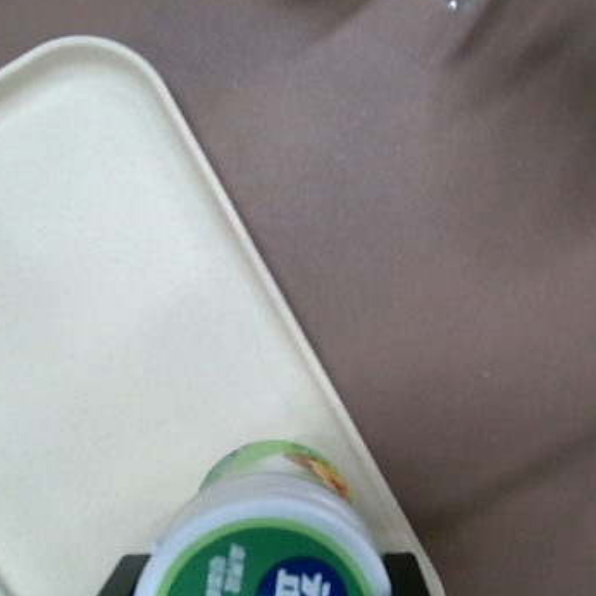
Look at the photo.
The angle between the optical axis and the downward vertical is 3 deg.
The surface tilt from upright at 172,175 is 88 deg.
